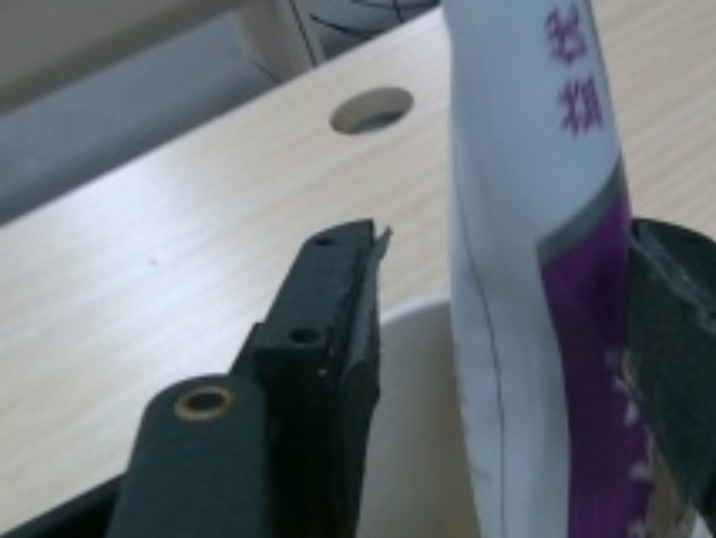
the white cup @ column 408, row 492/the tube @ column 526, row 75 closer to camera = the tube
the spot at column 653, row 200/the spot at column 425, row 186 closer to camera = the spot at column 653, row 200
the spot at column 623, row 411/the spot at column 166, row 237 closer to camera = the spot at column 623, row 411
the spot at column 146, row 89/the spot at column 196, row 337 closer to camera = the spot at column 196, row 337
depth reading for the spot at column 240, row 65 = 1.866 m
